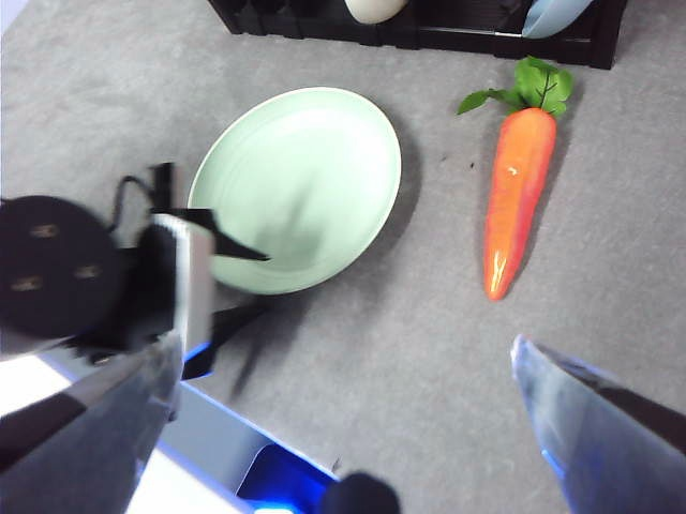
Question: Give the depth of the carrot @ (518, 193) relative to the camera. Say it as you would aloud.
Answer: Thirty-three centimetres

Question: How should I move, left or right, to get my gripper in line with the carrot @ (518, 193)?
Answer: Right

